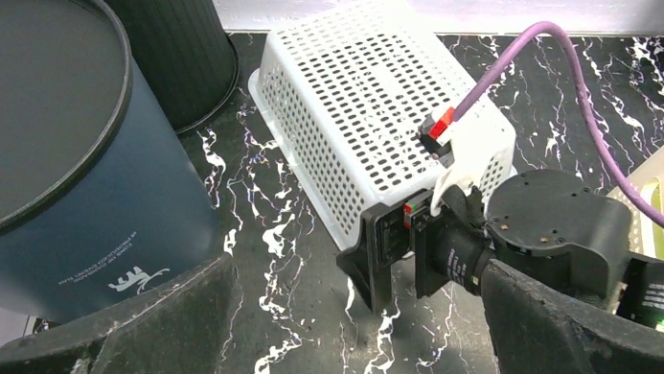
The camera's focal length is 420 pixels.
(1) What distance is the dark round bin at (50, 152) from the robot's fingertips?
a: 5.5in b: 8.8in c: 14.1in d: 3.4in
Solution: b
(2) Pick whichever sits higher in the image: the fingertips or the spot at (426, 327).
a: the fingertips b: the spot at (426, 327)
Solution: a
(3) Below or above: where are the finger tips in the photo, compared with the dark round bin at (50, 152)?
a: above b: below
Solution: b
